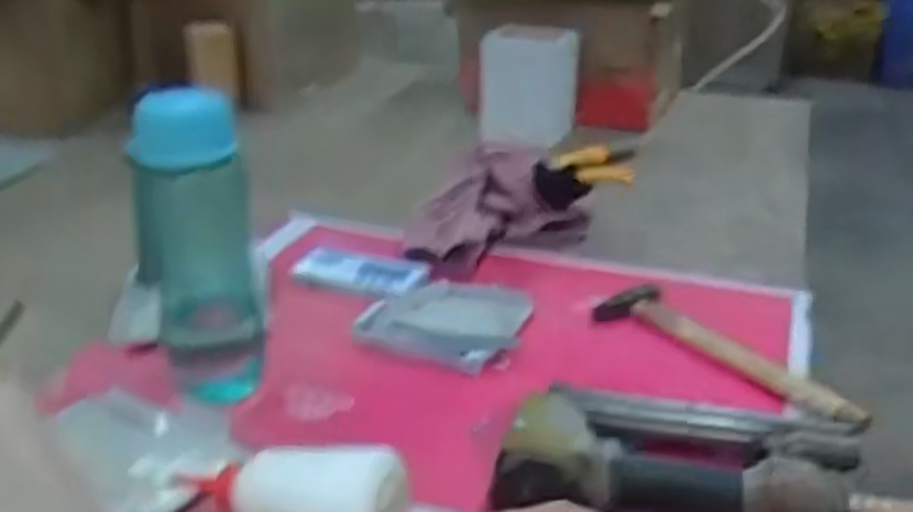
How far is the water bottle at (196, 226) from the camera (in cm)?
69.5
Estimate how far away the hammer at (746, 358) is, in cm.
74.6
